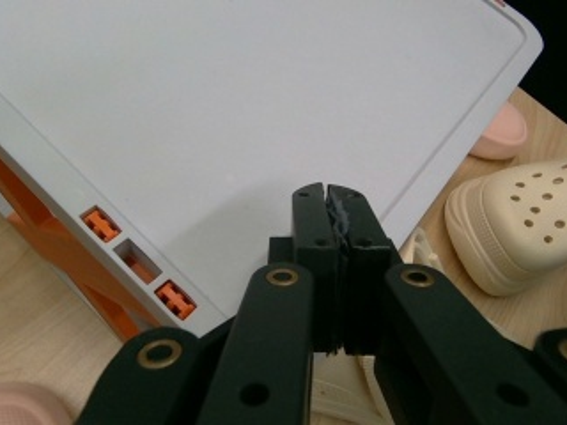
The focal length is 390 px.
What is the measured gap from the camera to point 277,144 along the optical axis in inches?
4.88

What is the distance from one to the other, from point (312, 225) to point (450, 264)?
0.951 ft

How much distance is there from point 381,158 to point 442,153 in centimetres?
2.6

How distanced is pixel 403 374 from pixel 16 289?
0.817 ft

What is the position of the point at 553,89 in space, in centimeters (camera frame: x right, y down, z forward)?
(39.9, -18.2, 55.9)

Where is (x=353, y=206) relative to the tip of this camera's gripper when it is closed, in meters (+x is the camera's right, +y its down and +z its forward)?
(0.006, -0.003, -0.020)

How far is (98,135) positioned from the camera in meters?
0.108

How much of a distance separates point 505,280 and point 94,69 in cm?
31.6

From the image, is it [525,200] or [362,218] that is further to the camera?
[525,200]

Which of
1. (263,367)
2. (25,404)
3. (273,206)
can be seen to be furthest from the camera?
(25,404)

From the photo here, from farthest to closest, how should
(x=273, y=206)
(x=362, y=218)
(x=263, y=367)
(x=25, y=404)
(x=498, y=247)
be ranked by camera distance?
(x=498, y=247) → (x=25, y=404) → (x=273, y=206) → (x=362, y=218) → (x=263, y=367)

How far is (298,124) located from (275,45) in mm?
38

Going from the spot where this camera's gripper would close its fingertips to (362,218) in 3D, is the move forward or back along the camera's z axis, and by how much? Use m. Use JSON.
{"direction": "back", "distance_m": 0.024}

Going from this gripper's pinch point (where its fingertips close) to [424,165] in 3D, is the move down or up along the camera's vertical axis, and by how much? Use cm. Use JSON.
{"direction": "up", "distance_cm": 1.9}

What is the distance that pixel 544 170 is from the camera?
0.328m

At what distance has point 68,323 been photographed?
23.5cm

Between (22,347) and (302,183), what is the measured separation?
0.208 metres

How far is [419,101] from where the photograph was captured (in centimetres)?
15.4

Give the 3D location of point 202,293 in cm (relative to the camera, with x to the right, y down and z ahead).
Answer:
(-2.0, 2.0, 9.4)

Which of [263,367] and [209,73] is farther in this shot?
[209,73]

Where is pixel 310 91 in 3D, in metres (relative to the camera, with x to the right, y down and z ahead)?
(0.010, -0.044, 0.140)

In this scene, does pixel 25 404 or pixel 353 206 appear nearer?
pixel 353 206

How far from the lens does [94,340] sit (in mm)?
235

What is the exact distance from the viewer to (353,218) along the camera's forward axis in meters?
0.087

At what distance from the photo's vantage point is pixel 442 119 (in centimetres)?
15.2

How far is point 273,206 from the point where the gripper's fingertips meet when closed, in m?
0.014

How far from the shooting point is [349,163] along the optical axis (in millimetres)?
129
